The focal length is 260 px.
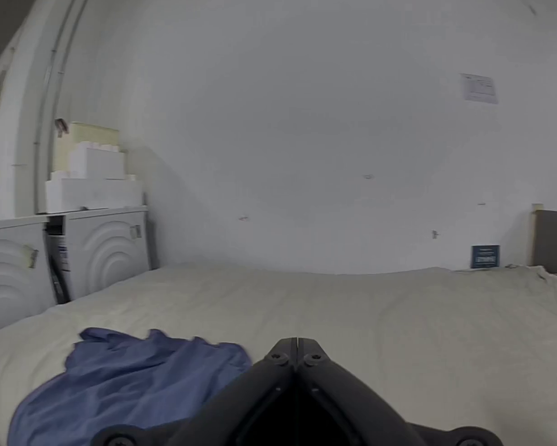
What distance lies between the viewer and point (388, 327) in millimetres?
600

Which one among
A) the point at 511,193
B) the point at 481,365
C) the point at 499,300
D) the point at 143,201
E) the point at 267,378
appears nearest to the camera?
the point at 267,378

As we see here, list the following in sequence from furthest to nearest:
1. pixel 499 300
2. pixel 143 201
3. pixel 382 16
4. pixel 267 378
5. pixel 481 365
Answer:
pixel 143 201
pixel 382 16
pixel 499 300
pixel 481 365
pixel 267 378

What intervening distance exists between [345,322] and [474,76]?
1.414 metres

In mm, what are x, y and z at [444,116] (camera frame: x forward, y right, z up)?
(1042, 826, 549)

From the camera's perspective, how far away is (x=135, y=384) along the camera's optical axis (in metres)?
0.383

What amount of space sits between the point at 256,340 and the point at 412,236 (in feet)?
3.044

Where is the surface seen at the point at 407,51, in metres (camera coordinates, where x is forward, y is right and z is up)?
(1.050, 0.662, 0.922)

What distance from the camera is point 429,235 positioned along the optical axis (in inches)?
43.95

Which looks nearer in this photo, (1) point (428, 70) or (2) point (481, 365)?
(2) point (481, 365)

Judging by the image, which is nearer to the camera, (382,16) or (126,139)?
(382,16)

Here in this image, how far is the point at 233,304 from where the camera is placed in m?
0.821

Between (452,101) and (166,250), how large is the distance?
1842 mm

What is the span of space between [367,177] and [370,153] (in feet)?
0.401

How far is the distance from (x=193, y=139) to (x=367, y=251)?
1.142 m

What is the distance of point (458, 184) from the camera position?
1.056 metres

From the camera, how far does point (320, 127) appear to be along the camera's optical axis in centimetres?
121.6

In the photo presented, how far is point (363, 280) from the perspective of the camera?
1030mm

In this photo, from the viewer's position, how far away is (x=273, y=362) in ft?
0.282

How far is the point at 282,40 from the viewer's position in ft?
3.993

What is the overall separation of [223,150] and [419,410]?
1378 mm

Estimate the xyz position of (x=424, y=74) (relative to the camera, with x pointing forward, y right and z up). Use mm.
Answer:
(1043, 743, 785)

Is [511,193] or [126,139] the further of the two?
[126,139]
